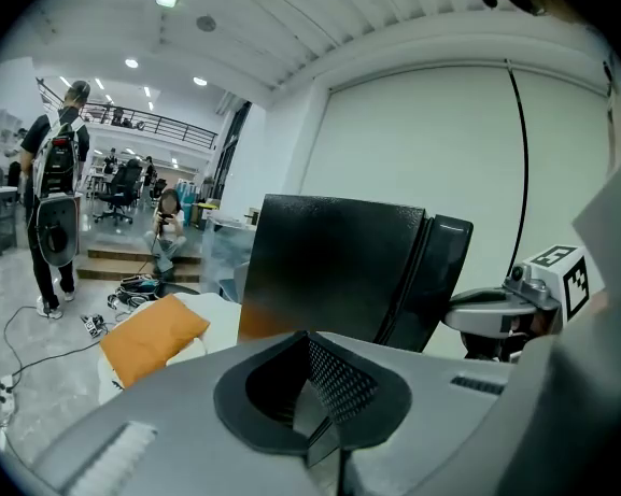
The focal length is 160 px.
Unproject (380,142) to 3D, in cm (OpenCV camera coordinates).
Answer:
(53.4, -80.8, 106.9)

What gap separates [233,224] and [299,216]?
136.1cm

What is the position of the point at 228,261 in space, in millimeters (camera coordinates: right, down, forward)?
(-721, 121, 1338)

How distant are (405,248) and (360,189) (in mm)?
1154

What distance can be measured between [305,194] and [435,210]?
115.1 cm

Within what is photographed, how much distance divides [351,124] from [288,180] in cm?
79.2

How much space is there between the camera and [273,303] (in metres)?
0.306

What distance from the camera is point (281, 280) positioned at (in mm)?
294

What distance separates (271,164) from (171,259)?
159.4 centimetres

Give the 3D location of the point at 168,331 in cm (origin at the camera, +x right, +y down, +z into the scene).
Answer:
(-67.9, 39.9, 57.0)

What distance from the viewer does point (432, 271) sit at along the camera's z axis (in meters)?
0.135

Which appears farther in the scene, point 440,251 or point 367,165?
point 367,165

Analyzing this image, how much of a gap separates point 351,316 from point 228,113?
7520mm

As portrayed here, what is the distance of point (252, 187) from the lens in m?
2.023

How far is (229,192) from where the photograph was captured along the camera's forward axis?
109.07 inches

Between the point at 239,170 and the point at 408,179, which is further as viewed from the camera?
the point at 239,170

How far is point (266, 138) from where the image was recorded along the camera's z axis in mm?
1944

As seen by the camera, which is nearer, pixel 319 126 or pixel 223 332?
pixel 223 332

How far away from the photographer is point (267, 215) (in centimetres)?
35.6

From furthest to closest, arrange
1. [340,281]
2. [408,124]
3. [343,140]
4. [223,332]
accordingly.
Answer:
[343,140]
[408,124]
[223,332]
[340,281]

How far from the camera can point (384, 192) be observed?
1.041 m

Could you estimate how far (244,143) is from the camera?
101.31 inches

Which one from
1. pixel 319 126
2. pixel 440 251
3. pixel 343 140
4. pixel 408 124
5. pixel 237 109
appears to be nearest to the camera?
pixel 440 251
